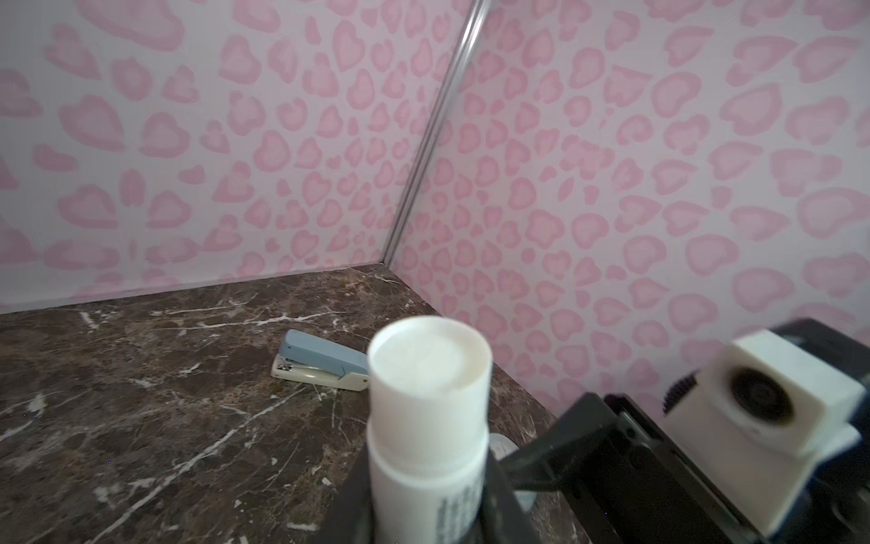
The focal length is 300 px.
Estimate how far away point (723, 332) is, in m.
0.55
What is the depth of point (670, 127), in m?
0.57
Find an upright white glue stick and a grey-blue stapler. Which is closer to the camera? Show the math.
Upright white glue stick: at (428, 400), depth: about 5.1 cm
Grey-blue stapler: at (324, 361), depth: about 47.0 cm
Compare the depths: 5.1 < 47.0
Closer to the camera: upright white glue stick
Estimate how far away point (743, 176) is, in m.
0.52
